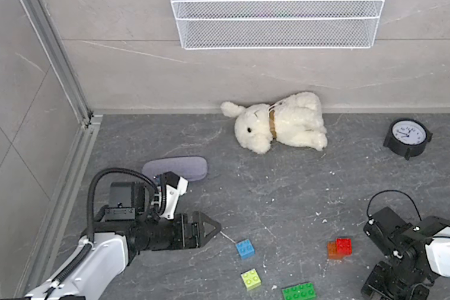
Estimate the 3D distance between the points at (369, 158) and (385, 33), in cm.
31.6
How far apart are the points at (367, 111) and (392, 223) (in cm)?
56.5
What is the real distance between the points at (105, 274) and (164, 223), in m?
0.218
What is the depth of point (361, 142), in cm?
116.5
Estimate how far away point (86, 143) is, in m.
1.191
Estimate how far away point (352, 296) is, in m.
0.895
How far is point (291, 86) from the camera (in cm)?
119.6
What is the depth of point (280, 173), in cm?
109.4
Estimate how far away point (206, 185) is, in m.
1.072
